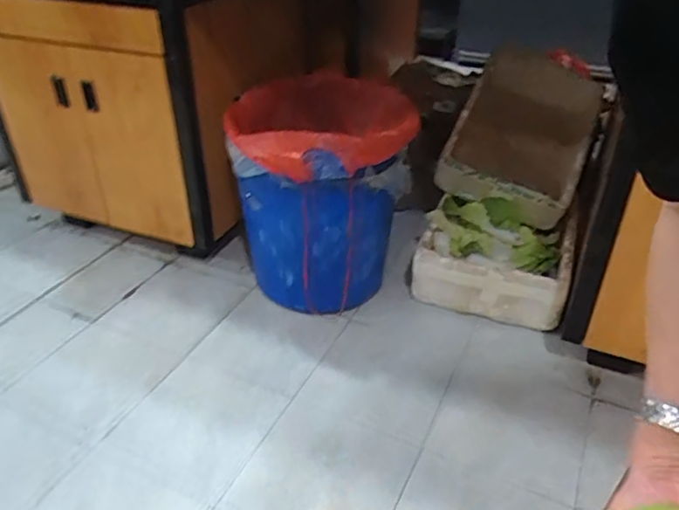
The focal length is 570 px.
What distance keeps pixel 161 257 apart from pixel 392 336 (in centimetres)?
74.8

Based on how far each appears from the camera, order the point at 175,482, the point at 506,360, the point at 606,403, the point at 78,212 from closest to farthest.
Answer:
the point at 175,482 < the point at 606,403 < the point at 506,360 < the point at 78,212

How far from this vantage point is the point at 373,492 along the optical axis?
42.46 inches

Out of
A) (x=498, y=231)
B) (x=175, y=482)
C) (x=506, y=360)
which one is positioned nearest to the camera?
(x=175, y=482)

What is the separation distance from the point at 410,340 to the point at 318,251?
32.7cm

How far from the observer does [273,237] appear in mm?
1404

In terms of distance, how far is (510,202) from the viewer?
1.63 meters

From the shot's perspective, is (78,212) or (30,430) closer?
(30,430)

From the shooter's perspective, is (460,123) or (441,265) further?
(460,123)

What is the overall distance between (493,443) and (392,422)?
0.700 ft

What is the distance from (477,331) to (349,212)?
475 mm

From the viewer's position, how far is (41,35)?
141.9 centimetres

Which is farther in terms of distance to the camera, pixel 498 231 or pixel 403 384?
pixel 498 231

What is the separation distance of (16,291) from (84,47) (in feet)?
2.25

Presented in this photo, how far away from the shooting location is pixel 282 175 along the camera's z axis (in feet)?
4.06

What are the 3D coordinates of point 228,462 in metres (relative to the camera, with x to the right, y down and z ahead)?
(-0.220, 0.410, 1.124)

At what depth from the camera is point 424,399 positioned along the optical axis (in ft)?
4.19

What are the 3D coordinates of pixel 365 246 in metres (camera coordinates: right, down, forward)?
(0.064, -0.021, 1.418)

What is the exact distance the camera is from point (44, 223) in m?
1.84

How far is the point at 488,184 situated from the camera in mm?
1590

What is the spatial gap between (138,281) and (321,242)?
585mm

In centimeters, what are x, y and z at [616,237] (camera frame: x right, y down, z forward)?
(53.8, -3.5, 110.3)

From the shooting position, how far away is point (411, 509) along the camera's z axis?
1044 mm
